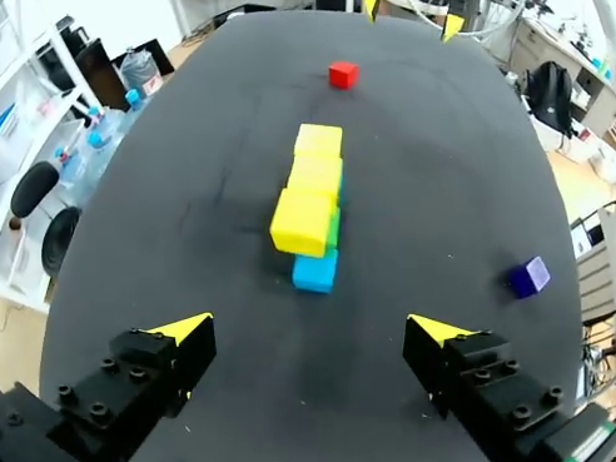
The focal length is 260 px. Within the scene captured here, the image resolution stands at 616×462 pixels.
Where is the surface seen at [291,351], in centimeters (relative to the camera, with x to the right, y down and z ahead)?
(-1.4, 10.0, 20.3)

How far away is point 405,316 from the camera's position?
0.210 metres

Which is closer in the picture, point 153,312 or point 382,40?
point 153,312

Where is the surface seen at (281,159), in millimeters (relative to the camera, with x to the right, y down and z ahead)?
(-30, -80, 288)

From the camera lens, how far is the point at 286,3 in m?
2.142

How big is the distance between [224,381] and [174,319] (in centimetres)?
7.4

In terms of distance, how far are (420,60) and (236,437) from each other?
60.4 cm

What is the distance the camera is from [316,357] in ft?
0.655

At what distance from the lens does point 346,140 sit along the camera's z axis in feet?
0.970

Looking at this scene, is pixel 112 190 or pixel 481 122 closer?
pixel 112 190

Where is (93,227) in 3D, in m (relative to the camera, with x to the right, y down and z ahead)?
(-0.282, -0.002, 0.261)

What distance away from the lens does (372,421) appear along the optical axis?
171mm

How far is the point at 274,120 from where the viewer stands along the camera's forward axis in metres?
0.316

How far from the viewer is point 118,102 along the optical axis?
1255 mm

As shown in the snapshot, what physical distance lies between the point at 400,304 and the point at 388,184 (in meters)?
0.125

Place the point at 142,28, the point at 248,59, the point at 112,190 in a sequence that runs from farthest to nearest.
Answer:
the point at 142,28, the point at 248,59, the point at 112,190

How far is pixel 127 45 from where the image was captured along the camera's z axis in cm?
144.2

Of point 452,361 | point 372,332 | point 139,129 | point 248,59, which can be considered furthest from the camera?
point 248,59

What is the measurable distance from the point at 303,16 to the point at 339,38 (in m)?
0.173

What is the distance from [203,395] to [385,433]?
0.158 metres

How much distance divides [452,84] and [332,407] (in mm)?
489

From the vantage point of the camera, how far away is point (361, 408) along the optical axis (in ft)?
0.582

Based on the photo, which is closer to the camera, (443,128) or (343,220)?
(343,220)
